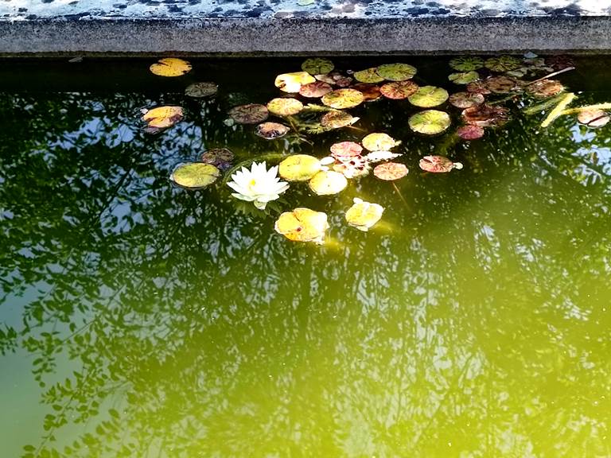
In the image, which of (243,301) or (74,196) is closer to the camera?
(243,301)

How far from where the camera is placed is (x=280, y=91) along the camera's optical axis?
98.8 inches

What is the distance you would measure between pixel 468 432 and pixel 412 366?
0.21 m

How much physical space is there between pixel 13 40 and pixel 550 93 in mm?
2187

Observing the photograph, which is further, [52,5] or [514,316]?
[52,5]

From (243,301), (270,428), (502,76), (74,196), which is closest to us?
(270,428)

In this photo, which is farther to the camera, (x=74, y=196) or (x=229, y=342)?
(x=74, y=196)

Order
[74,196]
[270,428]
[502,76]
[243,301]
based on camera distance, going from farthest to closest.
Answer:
[502,76]
[74,196]
[243,301]
[270,428]

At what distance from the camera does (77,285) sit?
174cm

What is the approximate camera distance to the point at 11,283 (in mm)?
1746

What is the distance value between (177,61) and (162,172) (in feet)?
2.51

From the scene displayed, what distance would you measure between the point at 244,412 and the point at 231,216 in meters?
0.67

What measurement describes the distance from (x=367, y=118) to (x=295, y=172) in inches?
17.7

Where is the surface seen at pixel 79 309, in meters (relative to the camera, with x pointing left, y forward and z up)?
(0.60, 1.67, -0.21)

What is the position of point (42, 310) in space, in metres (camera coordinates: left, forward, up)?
(0.69, 1.67, -0.21)

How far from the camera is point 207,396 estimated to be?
1.47 m

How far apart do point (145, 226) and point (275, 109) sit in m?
0.74

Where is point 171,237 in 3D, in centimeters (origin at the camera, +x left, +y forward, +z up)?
(40, 187, -2)

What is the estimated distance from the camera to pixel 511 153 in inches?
83.7

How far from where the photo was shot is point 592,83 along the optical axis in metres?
2.47

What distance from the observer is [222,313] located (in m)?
1.66

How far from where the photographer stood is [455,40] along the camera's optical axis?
2592 mm

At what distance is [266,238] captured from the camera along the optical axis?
6.04ft
